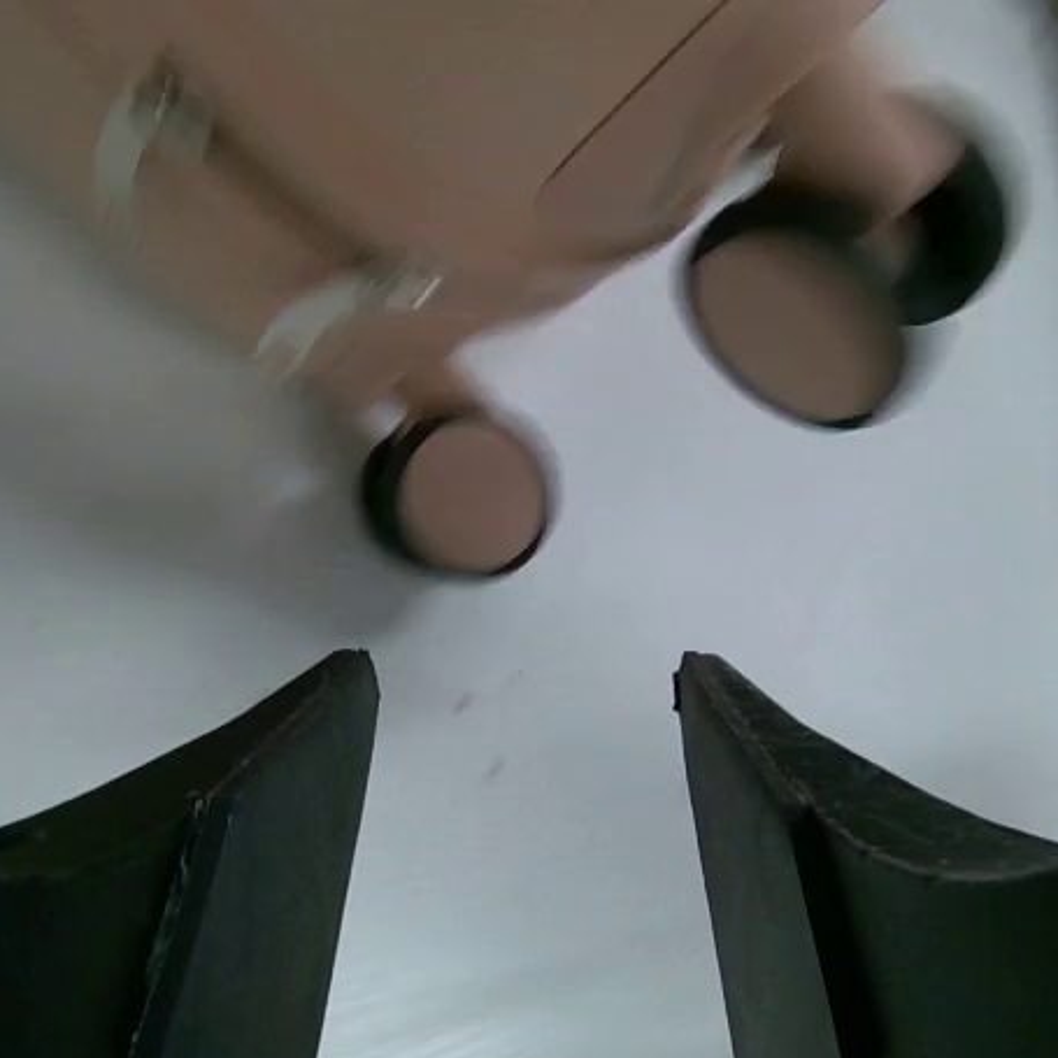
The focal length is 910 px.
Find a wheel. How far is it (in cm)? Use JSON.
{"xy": [454, 489], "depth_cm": 28.4}
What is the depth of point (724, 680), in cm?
12.7
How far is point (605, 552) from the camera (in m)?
0.38
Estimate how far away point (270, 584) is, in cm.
29.4
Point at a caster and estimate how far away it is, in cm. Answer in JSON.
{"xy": [956, 231], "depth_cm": 19.7}
